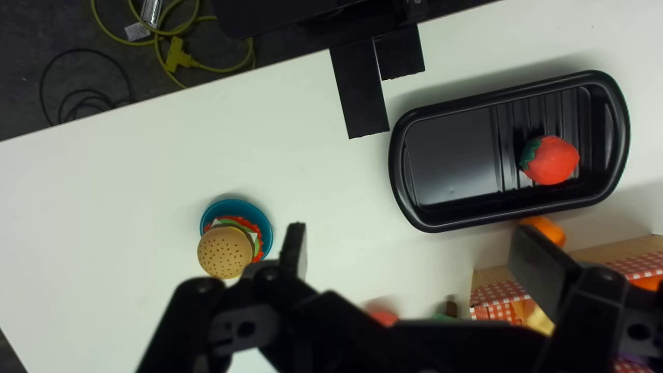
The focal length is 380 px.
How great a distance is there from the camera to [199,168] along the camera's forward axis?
0.492 metres

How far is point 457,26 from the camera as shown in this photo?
16.05 inches

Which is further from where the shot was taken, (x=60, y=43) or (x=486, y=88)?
(x=60, y=43)

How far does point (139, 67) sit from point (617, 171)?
1458mm

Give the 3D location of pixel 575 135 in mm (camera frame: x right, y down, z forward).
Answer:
(277, -59, 434)

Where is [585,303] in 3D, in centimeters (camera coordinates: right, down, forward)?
(6.3, 2.9, 9.4)

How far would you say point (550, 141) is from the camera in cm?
40.0

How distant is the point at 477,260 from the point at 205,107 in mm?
400

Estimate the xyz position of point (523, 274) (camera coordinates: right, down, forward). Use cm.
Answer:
(7.4, 3.4, 14.7)

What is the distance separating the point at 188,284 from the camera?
10.7 cm

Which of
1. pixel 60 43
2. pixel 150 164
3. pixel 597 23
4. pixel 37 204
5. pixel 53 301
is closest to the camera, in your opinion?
pixel 597 23

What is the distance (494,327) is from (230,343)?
0.243 feet

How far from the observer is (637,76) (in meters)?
0.414

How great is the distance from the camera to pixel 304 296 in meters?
0.099

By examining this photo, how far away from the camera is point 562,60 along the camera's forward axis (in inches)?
16.22

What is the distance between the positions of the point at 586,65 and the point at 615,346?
42.9 centimetres

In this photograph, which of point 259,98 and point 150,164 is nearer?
point 259,98

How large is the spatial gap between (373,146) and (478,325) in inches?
14.63

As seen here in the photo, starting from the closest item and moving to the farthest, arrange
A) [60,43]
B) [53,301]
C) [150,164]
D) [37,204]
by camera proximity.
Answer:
1. [150,164]
2. [37,204]
3. [53,301]
4. [60,43]

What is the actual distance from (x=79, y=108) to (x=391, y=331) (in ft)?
5.603

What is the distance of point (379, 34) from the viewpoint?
415 millimetres

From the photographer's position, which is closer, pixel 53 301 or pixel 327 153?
pixel 327 153

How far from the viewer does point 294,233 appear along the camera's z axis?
0.143 metres
